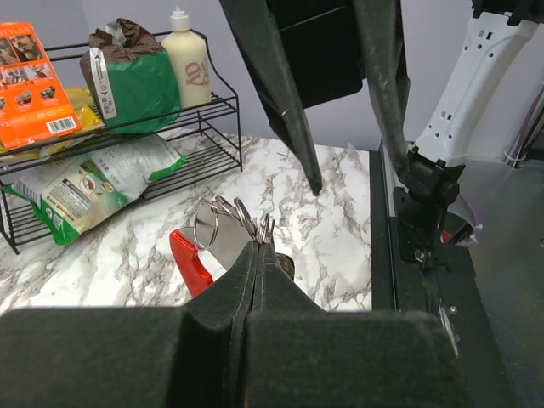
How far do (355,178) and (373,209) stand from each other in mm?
105

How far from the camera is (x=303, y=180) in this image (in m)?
0.706

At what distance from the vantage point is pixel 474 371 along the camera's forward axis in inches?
15.95

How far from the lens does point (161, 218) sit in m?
0.604

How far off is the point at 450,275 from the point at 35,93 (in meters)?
0.675

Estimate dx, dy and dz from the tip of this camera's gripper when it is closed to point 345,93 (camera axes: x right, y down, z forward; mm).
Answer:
(50, -88, 52)

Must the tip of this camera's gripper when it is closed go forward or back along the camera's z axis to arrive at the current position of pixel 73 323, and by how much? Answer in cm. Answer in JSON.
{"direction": "back", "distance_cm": 11.7}

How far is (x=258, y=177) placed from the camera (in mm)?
713

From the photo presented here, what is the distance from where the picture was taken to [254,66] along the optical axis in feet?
0.509

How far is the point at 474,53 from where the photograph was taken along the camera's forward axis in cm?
41.4

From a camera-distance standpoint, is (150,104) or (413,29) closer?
(150,104)

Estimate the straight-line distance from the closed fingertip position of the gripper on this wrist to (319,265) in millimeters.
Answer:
396

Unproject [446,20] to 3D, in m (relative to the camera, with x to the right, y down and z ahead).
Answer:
(0.340, -0.369, 0.649)

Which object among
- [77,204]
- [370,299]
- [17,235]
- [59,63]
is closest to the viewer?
[370,299]

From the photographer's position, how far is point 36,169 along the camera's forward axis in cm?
53.5

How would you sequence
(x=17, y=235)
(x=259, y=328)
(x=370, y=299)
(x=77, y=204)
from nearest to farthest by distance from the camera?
(x=259, y=328)
(x=370, y=299)
(x=77, y=204)
(x=17, y=235)

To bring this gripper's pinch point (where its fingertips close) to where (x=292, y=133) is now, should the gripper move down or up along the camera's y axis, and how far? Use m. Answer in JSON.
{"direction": "up", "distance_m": 0.053}

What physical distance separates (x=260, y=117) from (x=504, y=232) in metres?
0.591

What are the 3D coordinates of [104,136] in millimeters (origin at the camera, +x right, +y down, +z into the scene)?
(-276, -116, 536)

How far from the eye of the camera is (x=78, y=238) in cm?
56.1

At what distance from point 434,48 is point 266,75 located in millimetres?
684

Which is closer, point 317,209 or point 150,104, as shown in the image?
point 150,104

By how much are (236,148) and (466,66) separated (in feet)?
1.499

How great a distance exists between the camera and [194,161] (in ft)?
2.460

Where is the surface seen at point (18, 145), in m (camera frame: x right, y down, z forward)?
(-0.351, -0.085, 0.451)

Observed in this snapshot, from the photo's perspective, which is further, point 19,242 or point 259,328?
point 19,242

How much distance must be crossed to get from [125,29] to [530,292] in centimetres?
73.7
